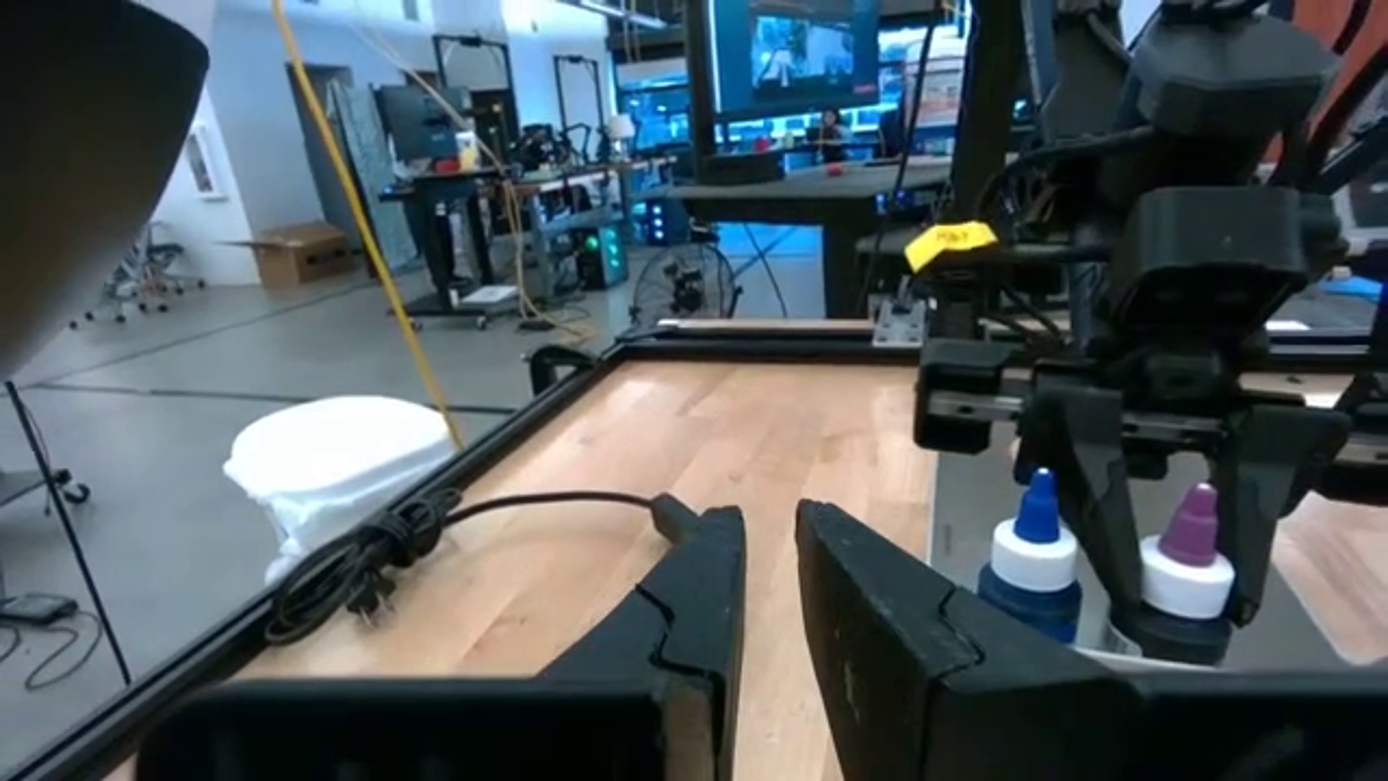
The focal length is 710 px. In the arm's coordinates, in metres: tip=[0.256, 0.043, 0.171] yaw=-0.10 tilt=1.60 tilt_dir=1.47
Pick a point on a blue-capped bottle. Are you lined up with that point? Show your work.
Blue-capped bottle: pixel (1029, 586)
Going straight down, the gripper lands: below the image
Error right in the image ≈ 0.101 m
Error up in the image ≈ 0.120 m
Image right, in the arm's axes = (cos(yaw), sin(yaw)) = (cos(-0.10), sin(-0.10)) = (0.995, -0.100)
Image up, in the arm's axes = (-sin(yaw), cos(yaw)) = (0.100, 0.995)
Move = error right * image right + error up * image up = 0.101 * (0.995, -0.100) + 0.120 * (0.100, 0.995) = (0.112, 0.109) m
New position = tip + move = (0.256, 0.043) + (0.112, 0.109) = (0.368, 0.152) m
Distance to move = sqrt(0.112^2 + 0.109^2) = 0.156 m
Lined up (within 0.02 m)? 0.156 >= 0.02, so no
